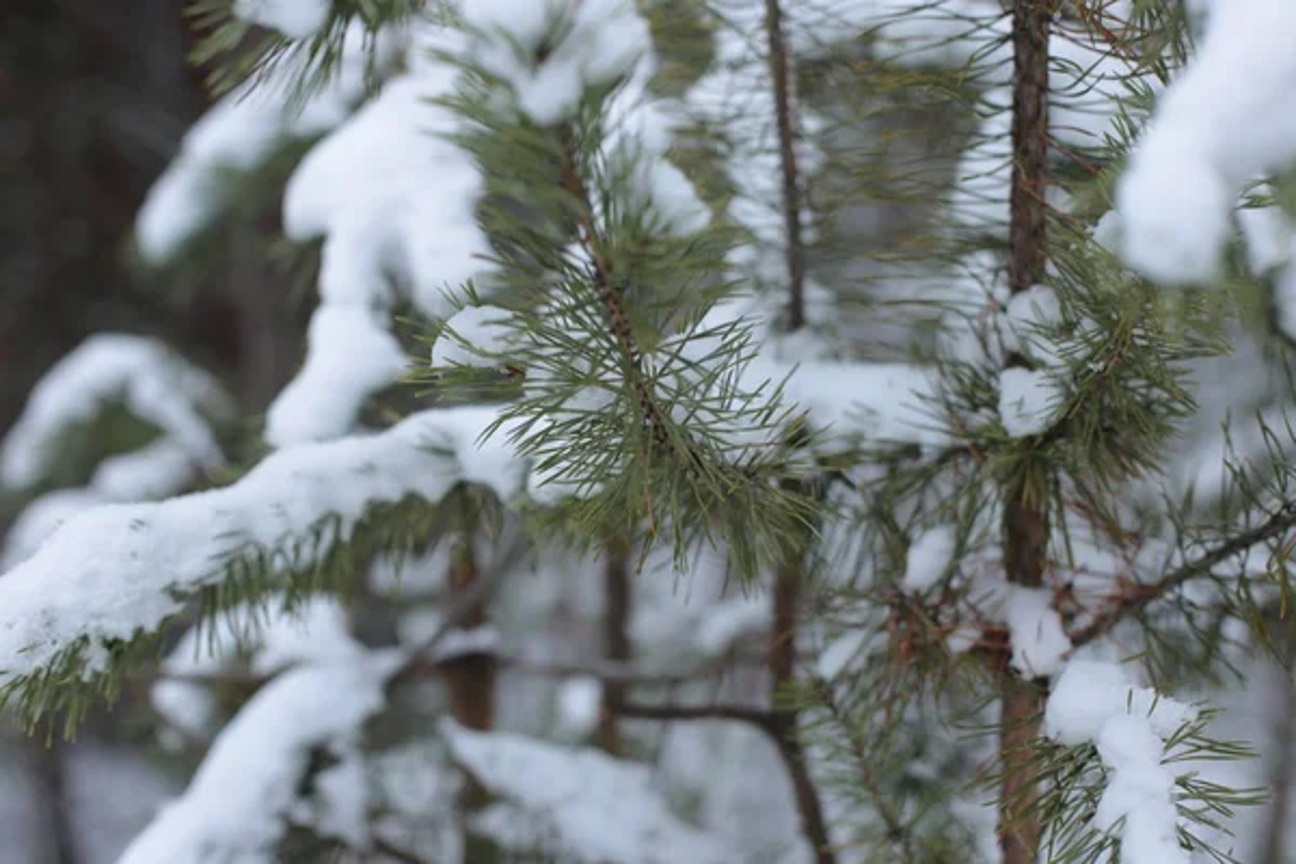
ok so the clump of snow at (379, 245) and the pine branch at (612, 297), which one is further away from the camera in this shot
clump of snow
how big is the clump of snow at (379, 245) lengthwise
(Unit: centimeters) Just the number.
33
